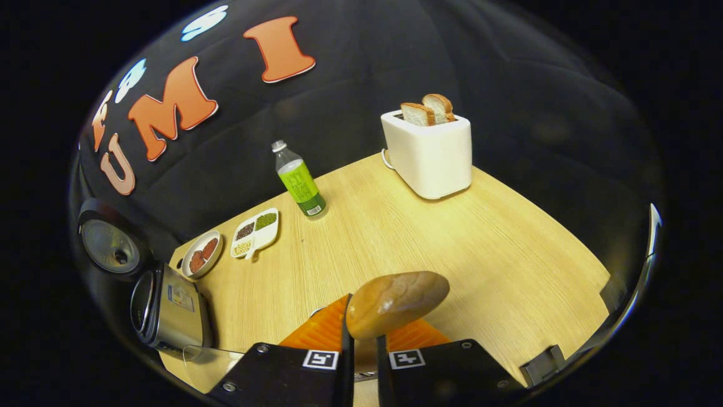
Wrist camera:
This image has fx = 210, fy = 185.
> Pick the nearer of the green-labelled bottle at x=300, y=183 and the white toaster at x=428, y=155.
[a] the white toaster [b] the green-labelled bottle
[a]
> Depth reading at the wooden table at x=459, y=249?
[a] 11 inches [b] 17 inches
[a]
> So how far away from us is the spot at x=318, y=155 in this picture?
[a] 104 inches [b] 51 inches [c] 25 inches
[c]
